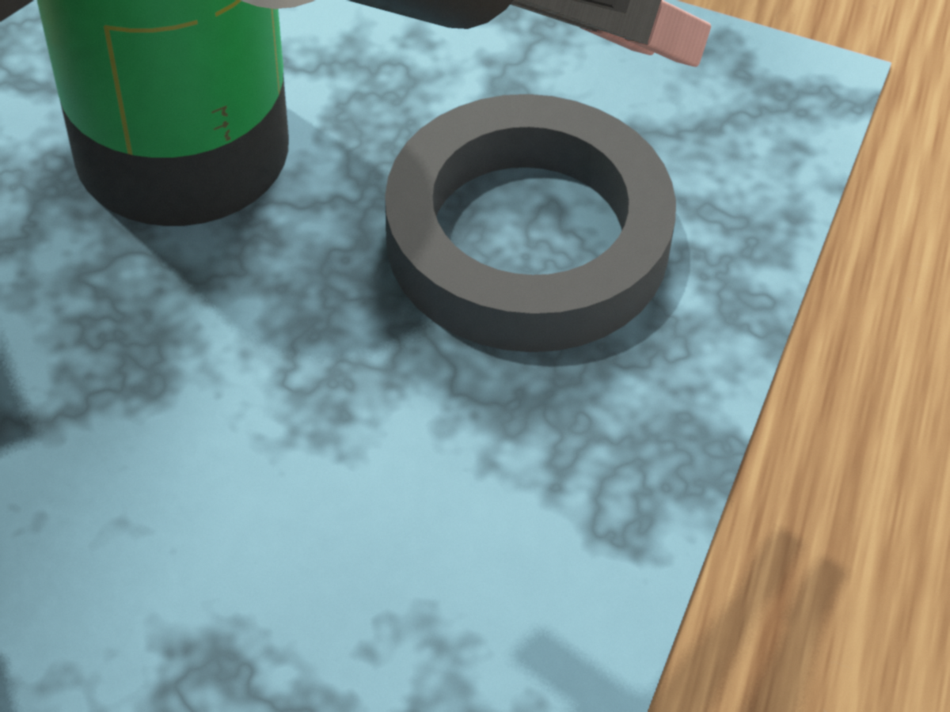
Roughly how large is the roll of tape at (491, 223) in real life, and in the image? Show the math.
Actual size: about 11.1 cm
Edge pixels: (385, 223), (674, 223)
Size in pixels = 674 - 385 = 289 px
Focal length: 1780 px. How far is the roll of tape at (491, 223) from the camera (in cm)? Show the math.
Distance = focal length * actual size / size in pixels = 1780 * 11.1 / 289 = 68.4 cm
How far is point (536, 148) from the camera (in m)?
0.718
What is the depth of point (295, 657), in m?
0.594
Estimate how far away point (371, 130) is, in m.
0.738
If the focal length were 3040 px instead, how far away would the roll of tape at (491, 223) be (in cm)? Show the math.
Distance = focal length * actual size / size in pixels = 3040 * 11.1 / 289 = 116.8 cm
